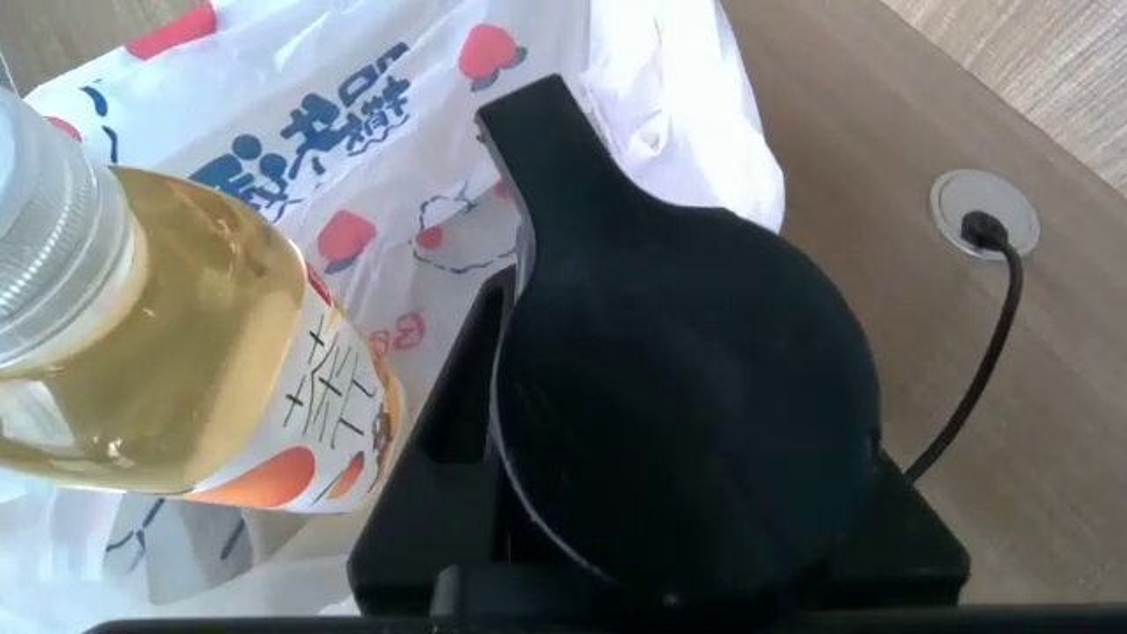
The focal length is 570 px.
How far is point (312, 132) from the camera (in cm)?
22.2
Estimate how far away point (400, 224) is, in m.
0.272
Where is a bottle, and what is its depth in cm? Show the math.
Location: (198, 388)
Opposite edges: (172, 495), (208, 189)
Size in the image = √((208 - 172)² + (495 - 189)²) = 308 px
True size ≈ 6.2 cm
Distance = focal length × true size / size in the image = 570 × 6.2 / 308 = 11.5 cm
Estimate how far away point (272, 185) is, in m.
0.226
